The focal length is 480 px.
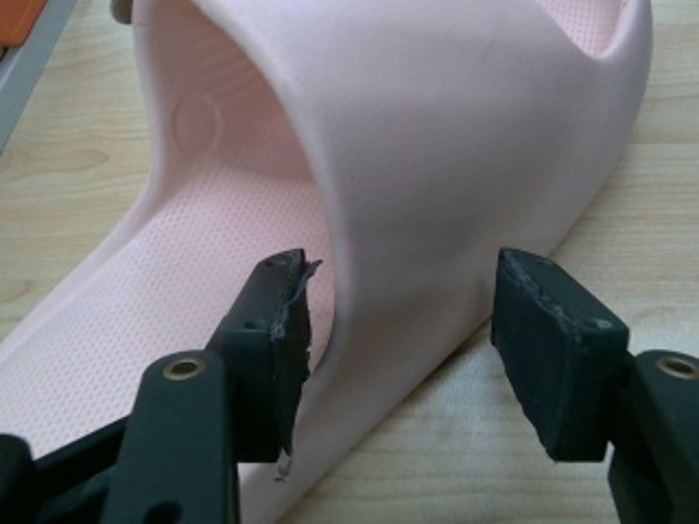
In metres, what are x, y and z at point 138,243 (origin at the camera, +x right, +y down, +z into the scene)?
(-0.066, -0.006, 0.150)

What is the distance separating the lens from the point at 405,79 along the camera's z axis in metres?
0.092

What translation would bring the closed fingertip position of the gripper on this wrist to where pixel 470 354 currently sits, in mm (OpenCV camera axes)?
(21, 19, 18)

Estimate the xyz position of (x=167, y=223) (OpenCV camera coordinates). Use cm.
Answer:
(-5.7, -1.2, 14.9)

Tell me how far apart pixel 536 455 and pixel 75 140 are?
8.56 inches

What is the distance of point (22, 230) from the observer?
19.5cm

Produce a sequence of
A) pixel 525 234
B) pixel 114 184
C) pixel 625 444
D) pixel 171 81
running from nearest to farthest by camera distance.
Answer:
pixel 625 444 < pixel 525 234 < pixel 171 81 < pixel 114 184

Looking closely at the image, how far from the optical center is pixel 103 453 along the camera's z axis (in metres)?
0.066

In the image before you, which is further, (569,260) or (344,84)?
(569,260)

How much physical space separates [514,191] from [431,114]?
24mm

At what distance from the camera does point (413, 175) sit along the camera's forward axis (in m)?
0.095

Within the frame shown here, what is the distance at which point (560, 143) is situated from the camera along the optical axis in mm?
114

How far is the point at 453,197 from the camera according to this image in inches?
4.01

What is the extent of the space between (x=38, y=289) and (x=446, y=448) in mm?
158

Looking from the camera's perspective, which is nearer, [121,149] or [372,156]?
[372,156]

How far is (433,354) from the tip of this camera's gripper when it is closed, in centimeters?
2.4

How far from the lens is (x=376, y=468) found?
0.124 metres

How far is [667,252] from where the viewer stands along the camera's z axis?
128 millimetres

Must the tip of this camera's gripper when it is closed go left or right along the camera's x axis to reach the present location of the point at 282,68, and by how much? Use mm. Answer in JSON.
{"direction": "left", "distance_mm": 22}

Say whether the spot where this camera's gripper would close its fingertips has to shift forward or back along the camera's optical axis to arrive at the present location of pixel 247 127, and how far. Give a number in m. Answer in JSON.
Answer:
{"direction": "forward", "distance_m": 0.030}

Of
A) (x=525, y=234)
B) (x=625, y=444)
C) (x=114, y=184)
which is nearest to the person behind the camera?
(x=625, y=444)

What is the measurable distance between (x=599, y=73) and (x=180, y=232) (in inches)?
4.75

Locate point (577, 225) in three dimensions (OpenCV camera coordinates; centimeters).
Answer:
(6.8, -1.1, 13.8)

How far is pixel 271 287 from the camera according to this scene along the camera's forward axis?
0.084m

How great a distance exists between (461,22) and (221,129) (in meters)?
0.076

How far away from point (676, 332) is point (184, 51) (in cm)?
14.5
